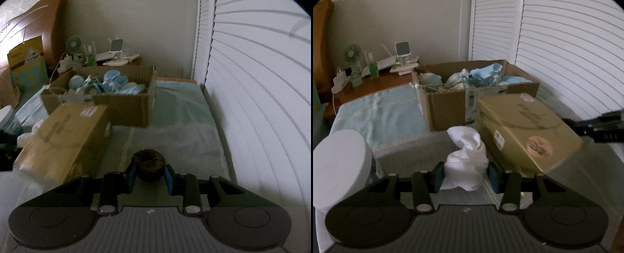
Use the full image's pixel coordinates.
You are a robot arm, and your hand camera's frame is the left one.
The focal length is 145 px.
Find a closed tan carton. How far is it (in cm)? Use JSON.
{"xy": [66, 136], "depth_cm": 14.8}
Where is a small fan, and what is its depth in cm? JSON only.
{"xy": [74, 45], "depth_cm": 59.3}
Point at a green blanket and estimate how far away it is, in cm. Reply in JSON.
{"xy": [175, 126], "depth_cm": 24.0}
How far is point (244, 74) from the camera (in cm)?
16.9
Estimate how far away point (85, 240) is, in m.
0.036
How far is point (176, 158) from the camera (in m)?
0.193
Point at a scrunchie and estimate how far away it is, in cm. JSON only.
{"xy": [148, 161], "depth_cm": 13.5}
